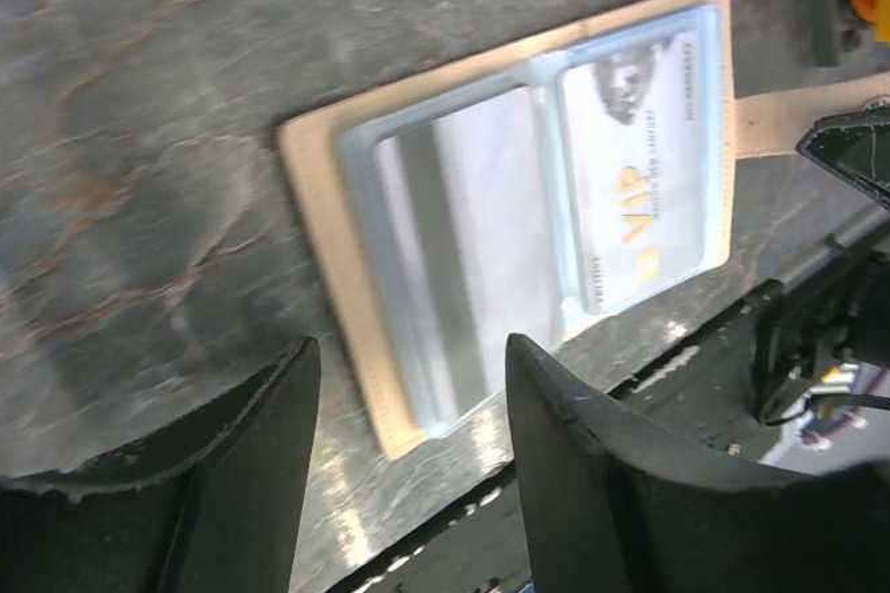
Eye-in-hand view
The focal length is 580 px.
Determine if the grey striped card at (462, 236) is positioned left of the end effector. Yes or no? No
Relative to my fingertips, how far to the side is the VIP card at (644, 183) in millimeters? No need to be exact. Count right as positive. +79
Tell me the along-axis distance from the gripper's tips to the grey striped card at (462, 236). Use millimeters. No need to be exact. 29
In gripper-forward terms, how far away is the VIP card at (644, 183) from the tips in millimeters? No need to be exact. 66
